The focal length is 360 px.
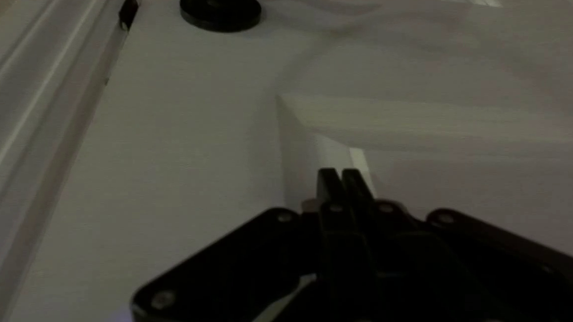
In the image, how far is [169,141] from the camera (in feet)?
0.577

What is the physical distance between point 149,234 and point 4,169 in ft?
0.251

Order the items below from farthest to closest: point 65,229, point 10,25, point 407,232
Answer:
point 10,25 > point 65,229 > point 407,232

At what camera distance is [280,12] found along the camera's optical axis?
0.279 m

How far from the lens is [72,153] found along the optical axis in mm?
178

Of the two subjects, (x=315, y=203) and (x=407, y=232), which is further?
(x=315, y=203)

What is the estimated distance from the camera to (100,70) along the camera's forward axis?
22.3cm

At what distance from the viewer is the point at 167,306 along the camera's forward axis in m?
0.081

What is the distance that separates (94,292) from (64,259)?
0.019m

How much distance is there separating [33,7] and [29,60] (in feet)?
0.196

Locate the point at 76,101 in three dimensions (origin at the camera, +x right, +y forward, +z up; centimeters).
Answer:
(-11.6, 19.8, 3.3)

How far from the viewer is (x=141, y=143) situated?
17.3cm

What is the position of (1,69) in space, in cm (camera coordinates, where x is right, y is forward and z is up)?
(-15.5, 19.4, 5.0)

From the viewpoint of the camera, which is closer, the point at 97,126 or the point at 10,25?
the point at 97,126

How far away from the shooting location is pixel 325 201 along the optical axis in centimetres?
13.6

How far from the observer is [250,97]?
207mm

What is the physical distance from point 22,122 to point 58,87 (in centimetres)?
3.0

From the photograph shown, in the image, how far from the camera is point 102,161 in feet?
0.535

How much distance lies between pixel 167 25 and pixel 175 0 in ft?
0.115

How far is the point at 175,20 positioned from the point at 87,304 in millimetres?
193

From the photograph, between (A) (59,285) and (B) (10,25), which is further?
(B) (10,25)

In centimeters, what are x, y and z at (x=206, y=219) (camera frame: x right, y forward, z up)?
(-3.4, 15.1, -2.5)

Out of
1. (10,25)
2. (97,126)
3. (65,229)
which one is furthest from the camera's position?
(10,25)
